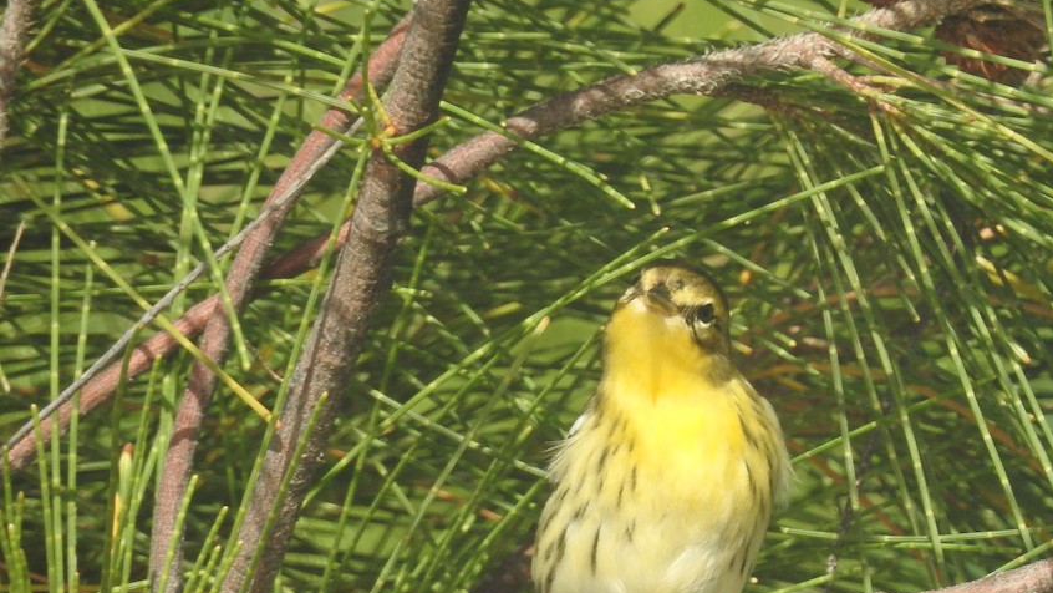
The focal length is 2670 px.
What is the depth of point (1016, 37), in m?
0.530
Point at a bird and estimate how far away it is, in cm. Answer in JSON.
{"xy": [655, 485], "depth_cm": 69.2}
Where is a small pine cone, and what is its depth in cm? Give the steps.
Position in the image: (992, 44)
Endpoints: (934, 33), (1041, 54)
Apparent size = √((1041 - 934)² + (54 - 33)²) = 109 px
Physical size ≈ 2.2 cm
Distance = focal length · physical size / apparent size = 2670 · 2.2 / 109 = 53.9 cm
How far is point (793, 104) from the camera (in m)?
0.519
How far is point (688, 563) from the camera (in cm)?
68.4
